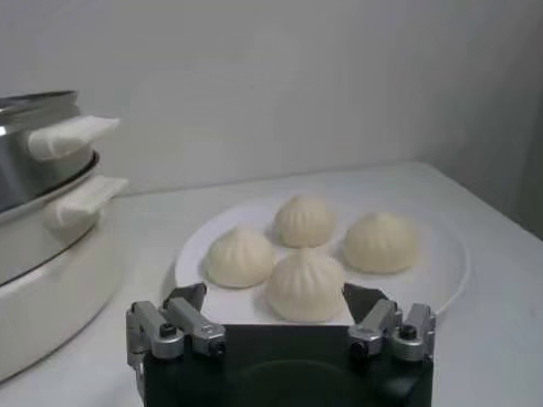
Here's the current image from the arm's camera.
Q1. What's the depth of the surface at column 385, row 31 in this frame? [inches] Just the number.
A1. 23.3

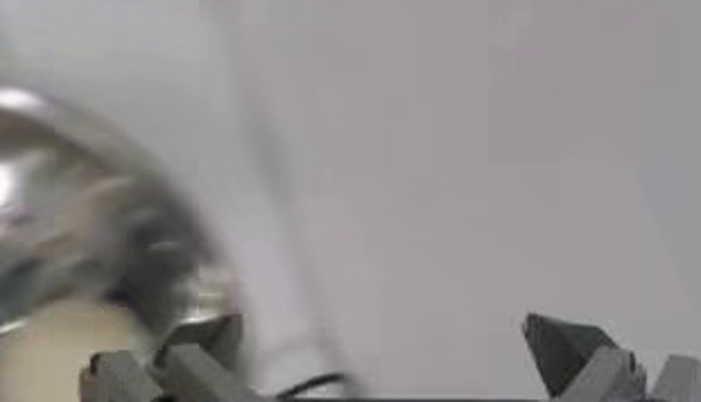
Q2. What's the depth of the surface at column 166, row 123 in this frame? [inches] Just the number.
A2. 27.9

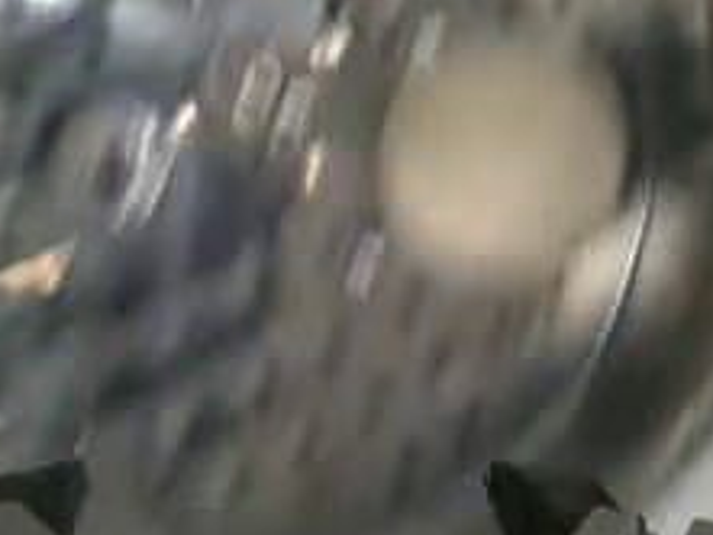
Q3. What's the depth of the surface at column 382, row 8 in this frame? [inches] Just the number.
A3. 13.3

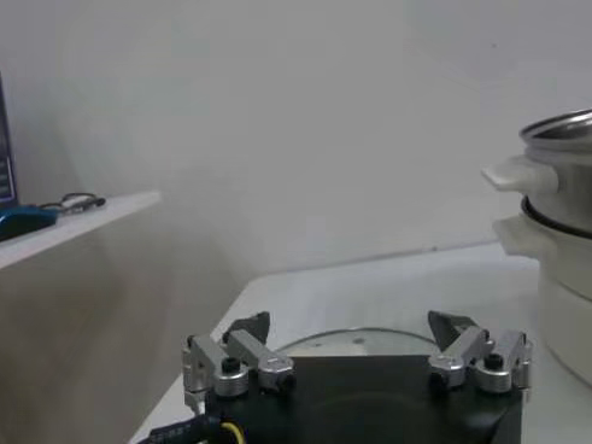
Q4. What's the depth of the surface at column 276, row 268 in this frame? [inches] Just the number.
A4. 30.4

